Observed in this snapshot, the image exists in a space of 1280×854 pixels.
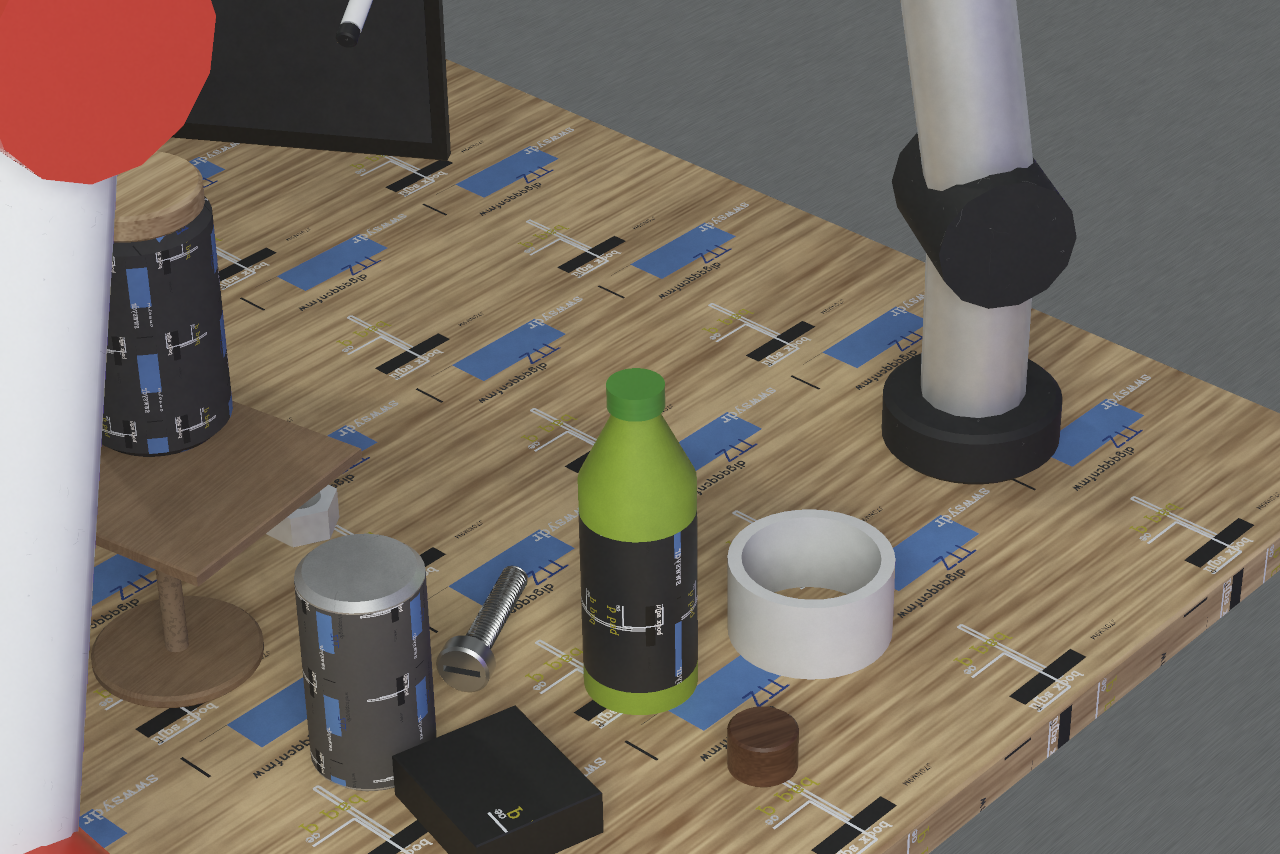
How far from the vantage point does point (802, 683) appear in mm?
1648

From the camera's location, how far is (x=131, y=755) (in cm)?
160.6

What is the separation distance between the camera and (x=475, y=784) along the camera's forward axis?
1.540 meters

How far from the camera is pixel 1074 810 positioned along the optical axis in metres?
2.763

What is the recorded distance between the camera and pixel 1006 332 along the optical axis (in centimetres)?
176.9

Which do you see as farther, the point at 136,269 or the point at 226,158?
the point at 226,158

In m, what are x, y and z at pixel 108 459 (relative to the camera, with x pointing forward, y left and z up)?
(1.605, 0.279, -0.017)

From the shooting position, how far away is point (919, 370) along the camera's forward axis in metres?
1.842

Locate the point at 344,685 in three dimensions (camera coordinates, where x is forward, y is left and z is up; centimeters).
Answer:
(153.7, 14.8, -13.0)

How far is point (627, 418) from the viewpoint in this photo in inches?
60.73

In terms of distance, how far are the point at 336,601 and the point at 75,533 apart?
27.8 centimetres

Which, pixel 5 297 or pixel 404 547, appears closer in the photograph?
pixel 5 297

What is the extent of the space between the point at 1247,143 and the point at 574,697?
2.356m

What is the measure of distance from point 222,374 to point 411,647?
7.33 inches

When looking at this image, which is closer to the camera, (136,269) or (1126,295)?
(136,269)

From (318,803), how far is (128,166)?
501 millimetres

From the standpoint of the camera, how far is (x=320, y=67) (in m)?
1.830
